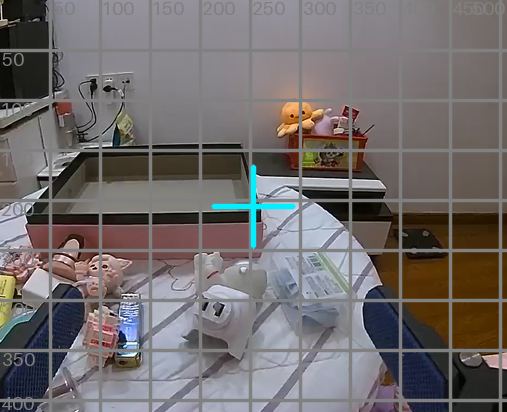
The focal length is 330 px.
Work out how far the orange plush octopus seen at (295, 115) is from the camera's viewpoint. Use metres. Around 1.4 metres
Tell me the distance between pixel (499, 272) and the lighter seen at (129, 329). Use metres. Around 1.9 metres
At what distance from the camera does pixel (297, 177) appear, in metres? Around 1.4 metres
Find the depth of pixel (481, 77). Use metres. Around 1.5 metres
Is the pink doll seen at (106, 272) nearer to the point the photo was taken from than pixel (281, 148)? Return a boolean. True
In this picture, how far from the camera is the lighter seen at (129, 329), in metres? Around 0.3 metres
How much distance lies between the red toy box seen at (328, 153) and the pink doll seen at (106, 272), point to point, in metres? Around 1.3 metres
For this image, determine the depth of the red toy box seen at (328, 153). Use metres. Around 1.4 metres
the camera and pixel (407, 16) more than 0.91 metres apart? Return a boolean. True
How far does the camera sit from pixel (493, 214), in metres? Around 1.9 metres
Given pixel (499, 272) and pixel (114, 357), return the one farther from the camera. Pixel (499, 272)
